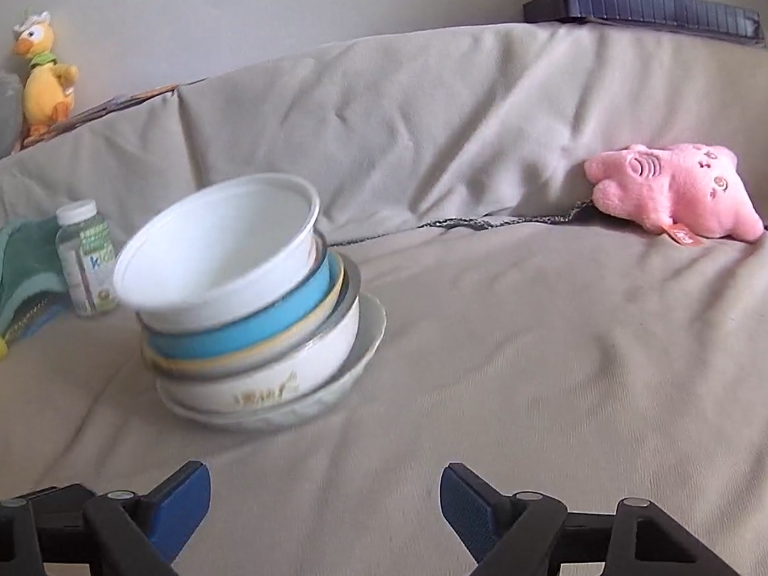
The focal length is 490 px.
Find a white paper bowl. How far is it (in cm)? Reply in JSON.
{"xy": [223, 253], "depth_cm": 34.9}
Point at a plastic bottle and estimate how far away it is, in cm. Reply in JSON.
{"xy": [84, 238], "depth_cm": 58.5}
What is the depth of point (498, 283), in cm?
44.8
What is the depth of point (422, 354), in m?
0.377
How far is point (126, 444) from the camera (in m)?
0.372
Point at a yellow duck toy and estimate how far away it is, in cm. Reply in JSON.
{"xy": [51, 81], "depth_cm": 77.9}
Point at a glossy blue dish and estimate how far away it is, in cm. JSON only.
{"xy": [285, 312], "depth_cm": 29.2}
